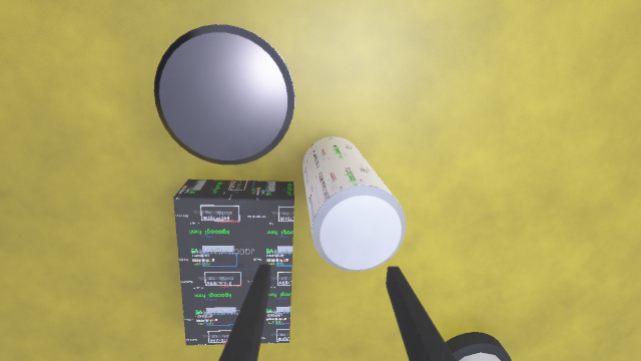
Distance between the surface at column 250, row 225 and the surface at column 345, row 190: 121 mm
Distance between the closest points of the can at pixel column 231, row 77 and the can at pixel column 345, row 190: 35 mm
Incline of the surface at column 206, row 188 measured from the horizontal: 90 deg
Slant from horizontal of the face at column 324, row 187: 90 deg
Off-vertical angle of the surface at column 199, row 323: 90 deg
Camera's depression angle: 70 deg
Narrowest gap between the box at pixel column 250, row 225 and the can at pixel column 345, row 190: 11 mm
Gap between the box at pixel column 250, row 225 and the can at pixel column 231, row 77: 45 mm
